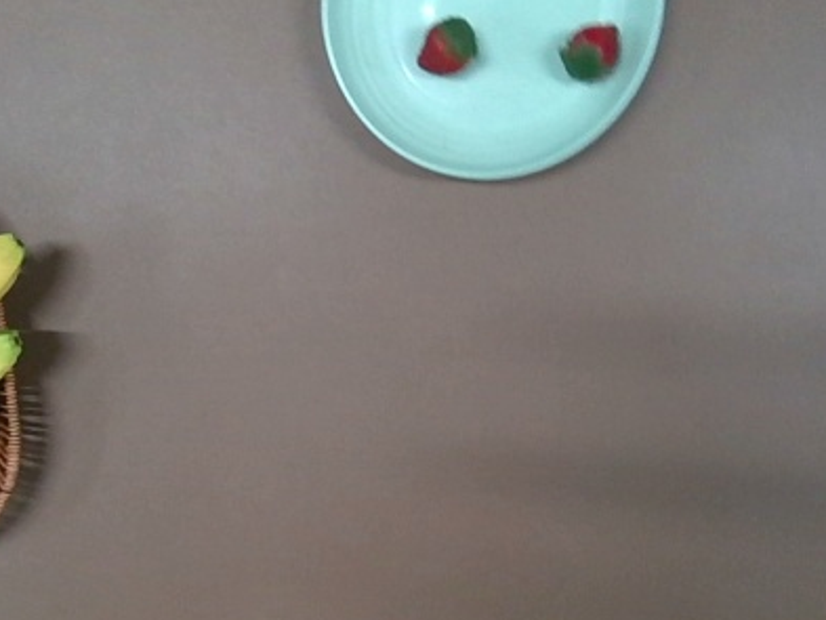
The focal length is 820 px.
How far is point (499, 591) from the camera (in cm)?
58.4
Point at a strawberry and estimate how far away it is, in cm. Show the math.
Pixel: (450, 47)
Opposite edges: (423, 46), (476, 46)
Size in the image = 476 - 423 = 53 px
Physical size ≈ 3.1 cm
Depth = focal length × physical size / size in the image = 820 × 3.1 / 53 = 48.0 cm
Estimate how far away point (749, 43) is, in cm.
49.2
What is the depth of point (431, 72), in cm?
49.9
